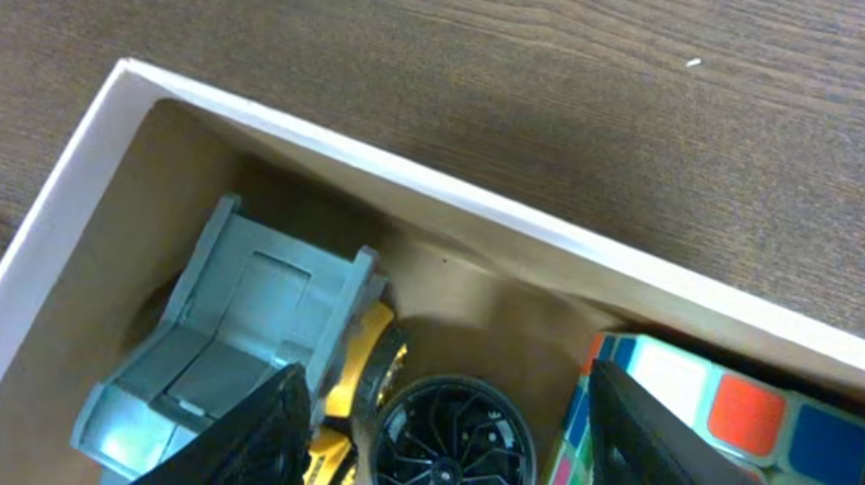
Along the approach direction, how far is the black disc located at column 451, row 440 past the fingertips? about 3.7 cm
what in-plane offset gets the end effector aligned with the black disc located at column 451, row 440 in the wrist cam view right by 0.5 cm, then down by 5.7 cm
